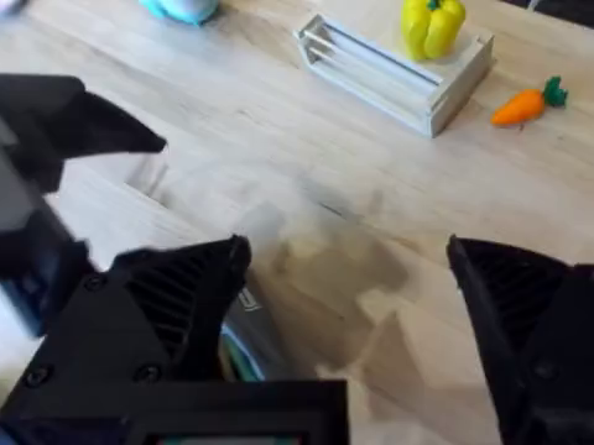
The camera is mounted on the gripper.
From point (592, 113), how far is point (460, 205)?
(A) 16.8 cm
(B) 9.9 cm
(A) 16.8 cm
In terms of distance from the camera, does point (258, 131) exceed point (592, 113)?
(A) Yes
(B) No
(A) Yes
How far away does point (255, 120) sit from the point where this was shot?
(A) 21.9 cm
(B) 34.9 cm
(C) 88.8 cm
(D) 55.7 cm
(D) 55.7 cm
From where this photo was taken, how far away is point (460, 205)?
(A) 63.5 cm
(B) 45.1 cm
(B) 45.1 cm
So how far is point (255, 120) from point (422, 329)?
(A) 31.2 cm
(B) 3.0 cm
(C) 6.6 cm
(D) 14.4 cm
(A) 31.2 cm
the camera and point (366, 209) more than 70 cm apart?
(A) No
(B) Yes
(A) No
